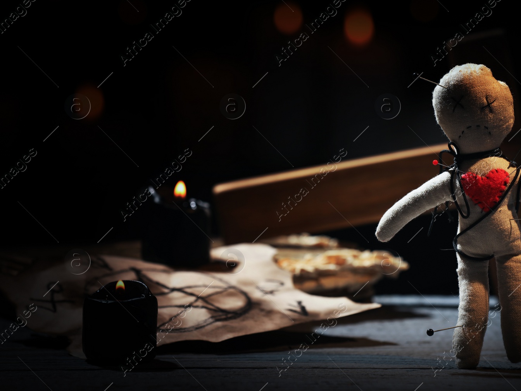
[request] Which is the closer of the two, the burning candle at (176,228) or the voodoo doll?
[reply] Pretty sure it's the voodoo doll.
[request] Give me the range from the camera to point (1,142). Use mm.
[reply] Roughly 628 millimeters.
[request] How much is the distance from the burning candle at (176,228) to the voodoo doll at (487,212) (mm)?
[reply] About 235 millimeters apart.
